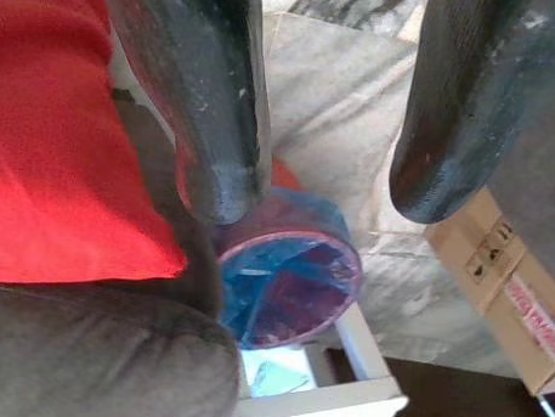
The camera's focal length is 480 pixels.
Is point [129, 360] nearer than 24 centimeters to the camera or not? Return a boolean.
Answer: false
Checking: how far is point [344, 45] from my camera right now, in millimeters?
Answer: 789 millimeters
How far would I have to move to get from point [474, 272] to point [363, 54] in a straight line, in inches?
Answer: 19.9 inches
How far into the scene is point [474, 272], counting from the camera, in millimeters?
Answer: 980 millimeters
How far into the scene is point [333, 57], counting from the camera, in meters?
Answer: 0.799 meters
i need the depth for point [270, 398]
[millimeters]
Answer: 858 millimeters
